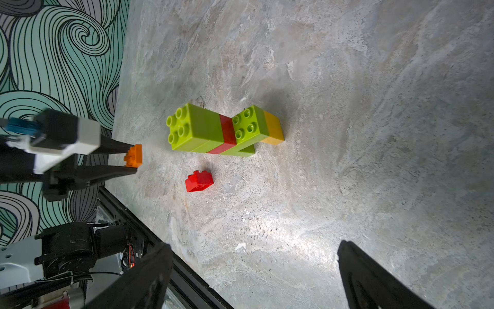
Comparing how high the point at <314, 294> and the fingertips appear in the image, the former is lower.
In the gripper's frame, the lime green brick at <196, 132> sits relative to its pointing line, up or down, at 1.4 in up.
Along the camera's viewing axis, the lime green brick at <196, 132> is 6.0 in out.
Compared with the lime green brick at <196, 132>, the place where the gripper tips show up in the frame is lower.
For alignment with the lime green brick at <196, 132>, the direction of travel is left.
